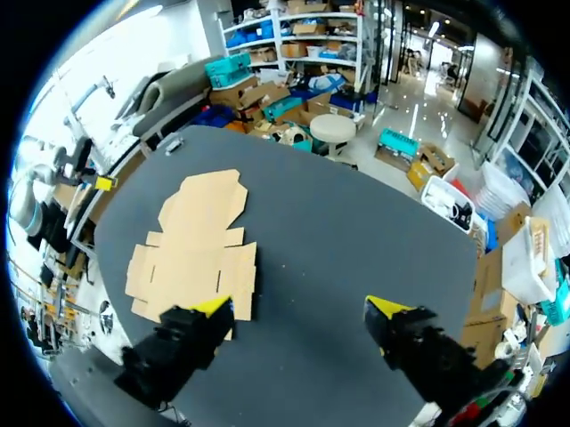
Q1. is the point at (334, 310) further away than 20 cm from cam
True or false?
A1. true

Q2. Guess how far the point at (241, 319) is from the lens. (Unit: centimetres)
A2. approximately 27.9 cm

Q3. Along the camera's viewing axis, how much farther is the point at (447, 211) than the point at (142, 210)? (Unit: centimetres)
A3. approximately 49.3 cm

